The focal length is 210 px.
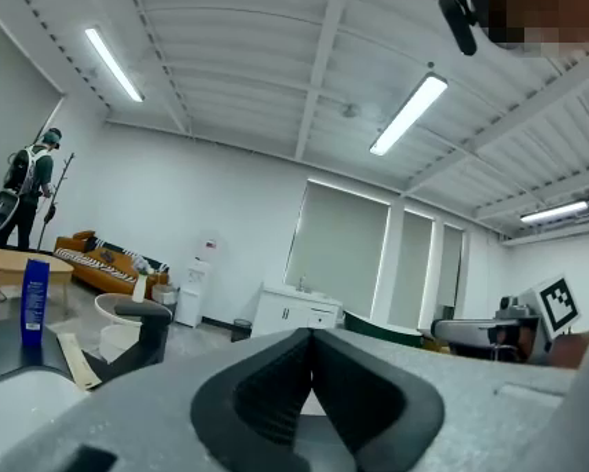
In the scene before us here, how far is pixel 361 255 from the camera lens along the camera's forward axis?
335.3 cm

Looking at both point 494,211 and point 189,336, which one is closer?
point 189,336

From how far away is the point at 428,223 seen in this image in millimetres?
3590

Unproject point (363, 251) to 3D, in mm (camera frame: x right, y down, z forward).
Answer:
(1160, 260, 3365)

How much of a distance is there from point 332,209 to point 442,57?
2545mm

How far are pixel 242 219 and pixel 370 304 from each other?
2512mm

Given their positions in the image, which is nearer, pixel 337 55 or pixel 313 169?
pixel 337 55

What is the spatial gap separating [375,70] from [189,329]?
3.58 metres

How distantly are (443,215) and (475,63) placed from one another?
3.15m

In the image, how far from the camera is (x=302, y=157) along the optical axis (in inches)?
122.84

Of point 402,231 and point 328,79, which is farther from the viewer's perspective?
point 402,231

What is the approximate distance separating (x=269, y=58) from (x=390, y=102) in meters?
1.32

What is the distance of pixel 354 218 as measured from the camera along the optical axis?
341.1 cm

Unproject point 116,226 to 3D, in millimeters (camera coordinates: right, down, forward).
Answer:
(-2963, -133, 2911)

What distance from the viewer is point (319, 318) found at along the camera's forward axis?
8.380 ft

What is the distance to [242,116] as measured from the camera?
8.850 ft

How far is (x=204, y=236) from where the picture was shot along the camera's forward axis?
9.089ft

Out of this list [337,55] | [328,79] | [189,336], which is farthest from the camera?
[189,336]

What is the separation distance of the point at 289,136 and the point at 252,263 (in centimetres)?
198.7

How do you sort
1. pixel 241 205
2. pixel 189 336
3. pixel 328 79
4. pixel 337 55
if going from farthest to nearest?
pixel 241 205, pixel 189 336, pixel 328 79, pixel 337 55

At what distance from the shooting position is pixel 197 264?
8.718 ft

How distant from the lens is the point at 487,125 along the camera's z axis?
1.55m

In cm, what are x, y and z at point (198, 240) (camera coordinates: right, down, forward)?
(-131.5, 6.2, 275.4)
